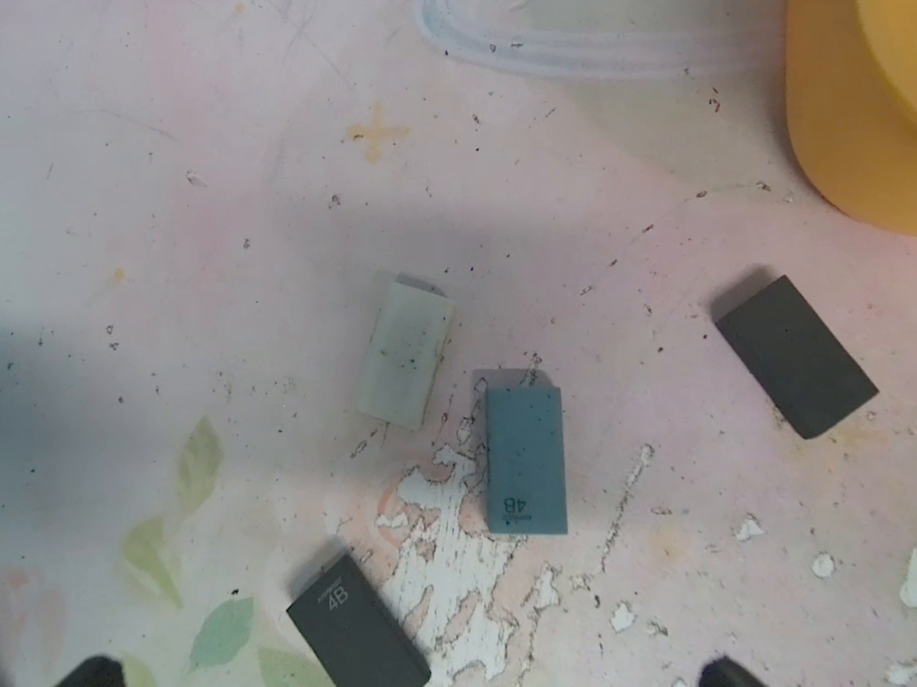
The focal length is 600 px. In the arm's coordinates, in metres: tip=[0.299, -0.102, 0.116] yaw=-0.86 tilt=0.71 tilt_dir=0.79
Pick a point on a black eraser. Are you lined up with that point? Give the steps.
Black eraser: pixel (817, 385)
Spot straight below the gripper: (441, 551)
Gap right in the picture ≈ 0.120 m
Gap up in the picture ≈ 0.049 m
Picture right, in the arm's axes = (cos(yaw), sin(yaw)) = (cos(-0.86), sin(-0.86)) = (0.652, -0.758)
Picture up, in the arm's axes = (-sin(yaw), cos(yaw)) = (0.758, 0.652)
Move = gap right × picture right + gap up × picture up = 0.120 × (0.652, -0.758) + 0.049 × (0.758, 0.652) = (0.115, -0.059) m
Target = tip + move = (0.299, -0.102) + (0.115, -0.059) = (0.414, -0.161) m
Distance to move = √(0.115² + (-0.059)²) = 0.129 m
Lined up (within 0.02 m)? 0.129 ≥ 0.02, so no
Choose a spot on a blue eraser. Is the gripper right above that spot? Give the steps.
Blue eraser: pixel (524, 411)
Spot straight below the gripper: (441, 551)
Gap right in the picture ≈ 0.028 m
Gap up in the picture ≈ 0.042 m
Picture right, in the arm's axes = (cos(yaw), sin(yaw)) = (cos(-0.86), sin(-0.86)) = (0.652, -0.758)
Picture up, in the arm's axes = (-sin(yaw), cos(yaw)) = (0.758, 0.652)
Move = gap right × picture right + gap up × picture up = 0.028 × (0.652, -0.758) + 0.042 × (0.758, 0.652) = (0.050, 0.006) m
Target = tip + move = (0.299, -0.102) + (0.050, 0.006) = (0.349, -0.096) m
Distance to move = √(0.050² + 0.006²) = 0.050 m
Lined up (within 0.02 m)? 0.050 ≥ 0.02, so no
